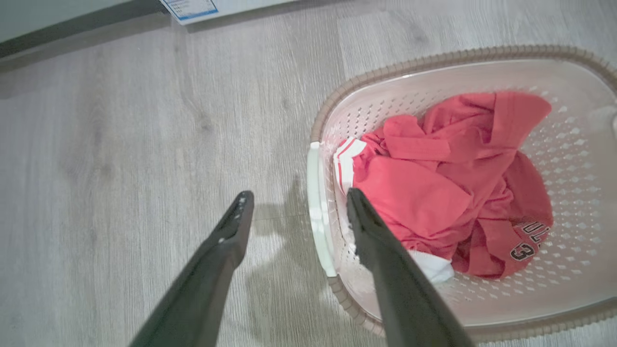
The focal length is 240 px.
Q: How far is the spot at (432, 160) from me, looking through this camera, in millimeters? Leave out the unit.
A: 282
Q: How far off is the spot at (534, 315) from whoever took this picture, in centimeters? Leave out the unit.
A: 19
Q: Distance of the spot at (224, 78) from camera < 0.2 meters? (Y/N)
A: N
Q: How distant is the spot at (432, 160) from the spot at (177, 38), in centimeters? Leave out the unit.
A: 47
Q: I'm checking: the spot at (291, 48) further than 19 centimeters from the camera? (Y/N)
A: Y
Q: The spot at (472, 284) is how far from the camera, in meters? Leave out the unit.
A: 0.25
